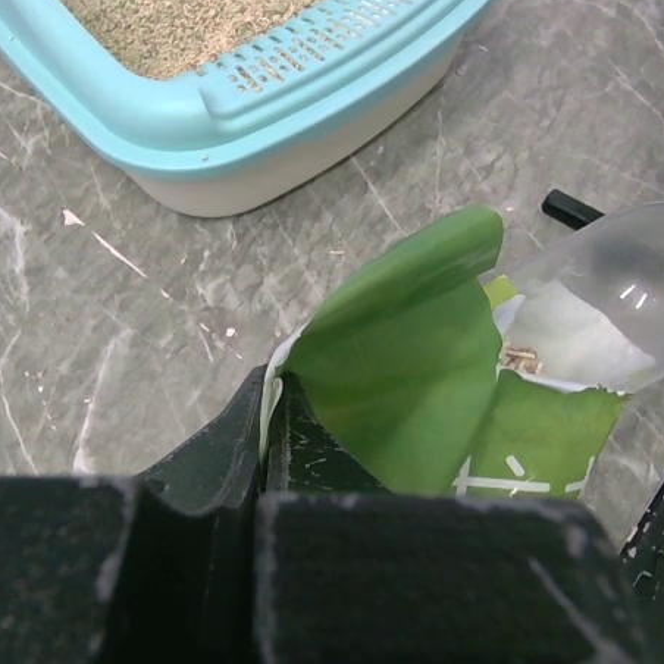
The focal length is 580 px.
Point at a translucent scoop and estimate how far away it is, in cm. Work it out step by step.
Location: (641, 293)
Edge pixels: (632, 207), (652, 380)
Size in the image = √((652 − 632)² + (380 − 207)²) = 174 px
True size ≈ 6.7 cm
Depth = focal length × true size ÷ size in the image = 580 × 6.7 ÷ 174 = 22.3 cm
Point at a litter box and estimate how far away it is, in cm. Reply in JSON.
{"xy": [216, 141], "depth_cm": 32.9}
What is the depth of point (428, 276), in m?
0.139
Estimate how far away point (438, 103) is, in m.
0.462
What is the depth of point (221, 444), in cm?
9.5
